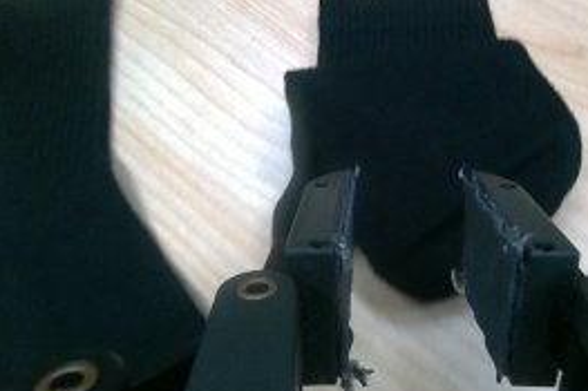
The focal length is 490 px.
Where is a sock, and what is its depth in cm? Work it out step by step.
Pixel: (425, 99)
Endpoints: (297, 71), (560, 200)
Apparent size = √((560 - 297)² + (200 - 71)²) = 293 px
Physical size ≈ 10.9 cm
Depth = focal length · physical size / apparent size = 490 · 10.9 / 293 = 18.2 cm
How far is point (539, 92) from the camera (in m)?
0.18
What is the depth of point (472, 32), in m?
0.20
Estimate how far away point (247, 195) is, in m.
0.17
